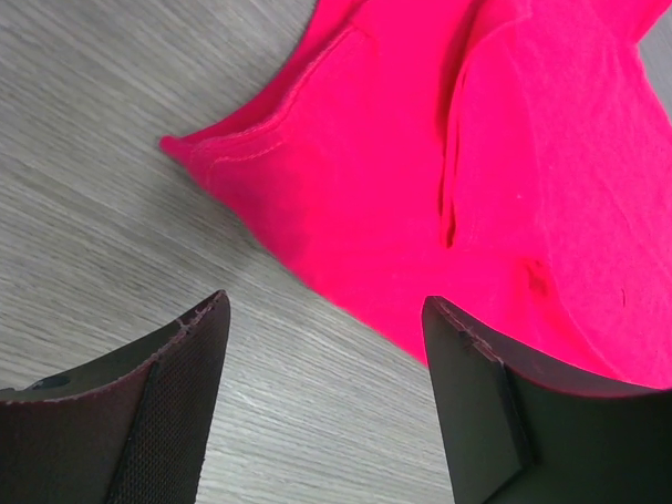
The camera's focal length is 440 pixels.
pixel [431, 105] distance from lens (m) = 0.236
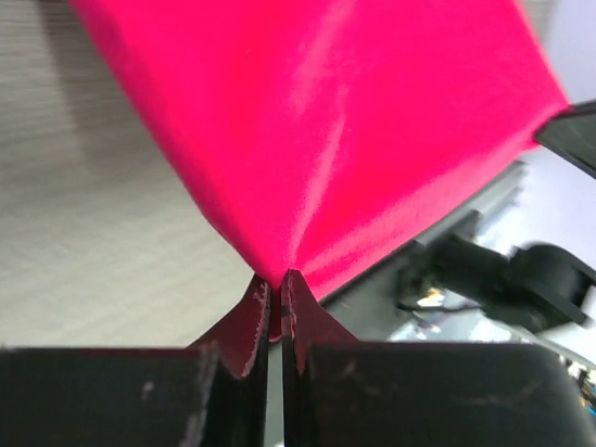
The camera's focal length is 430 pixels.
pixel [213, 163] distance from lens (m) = 0.151
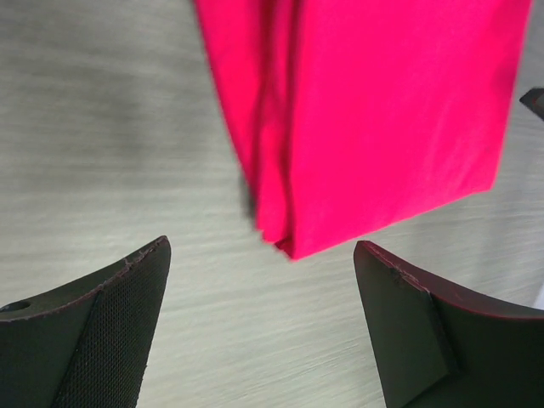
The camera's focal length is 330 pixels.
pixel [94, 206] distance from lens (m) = 0.181
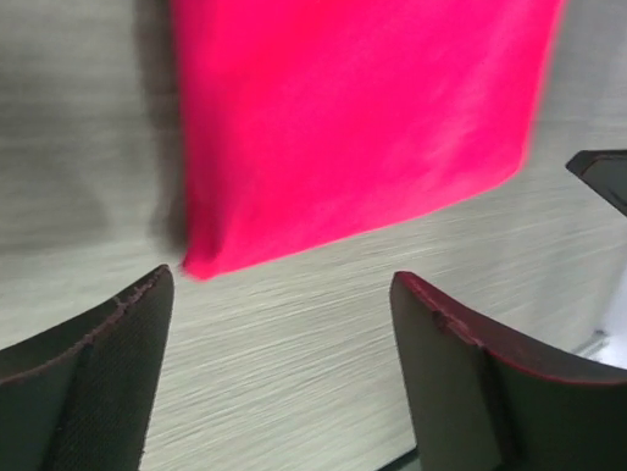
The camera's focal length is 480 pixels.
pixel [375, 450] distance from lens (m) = 0.368
